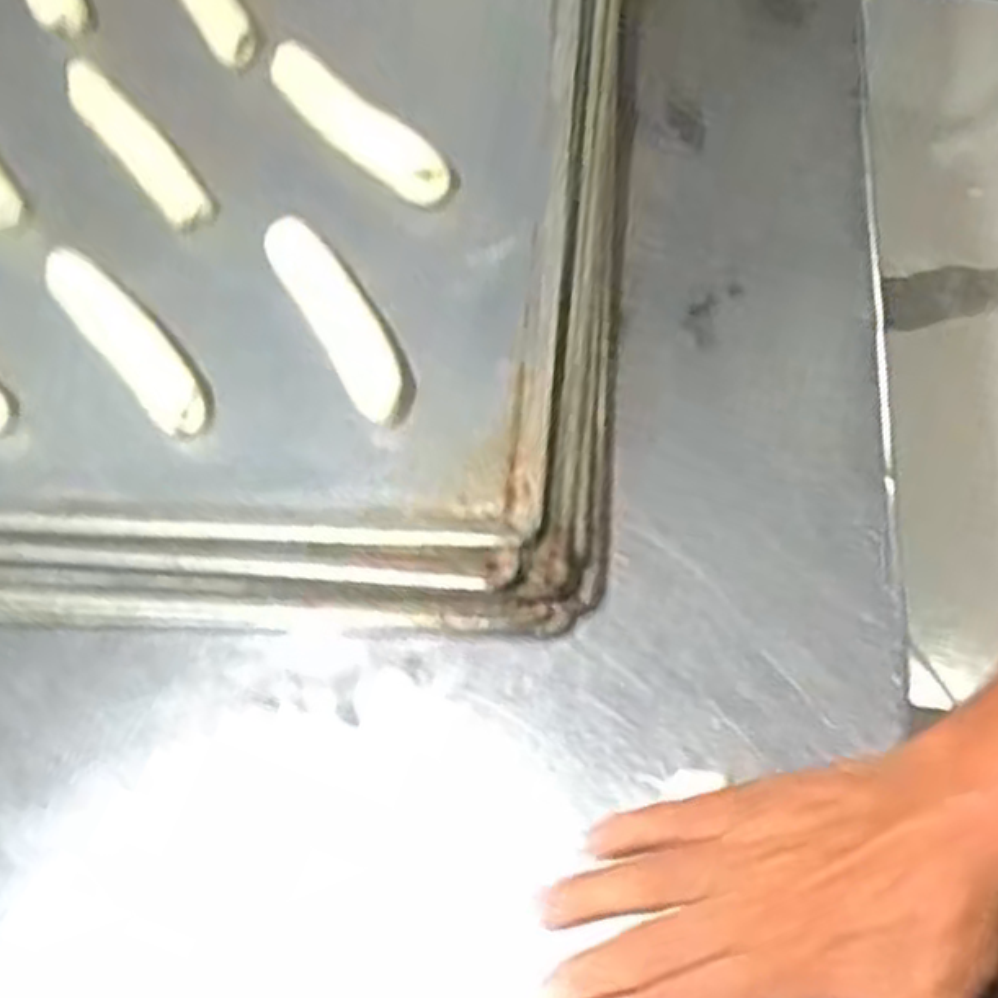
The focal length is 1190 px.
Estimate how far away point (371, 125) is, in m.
0.510
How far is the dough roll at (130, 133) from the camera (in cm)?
52.3
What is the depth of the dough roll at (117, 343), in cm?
48.7
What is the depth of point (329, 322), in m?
0.479
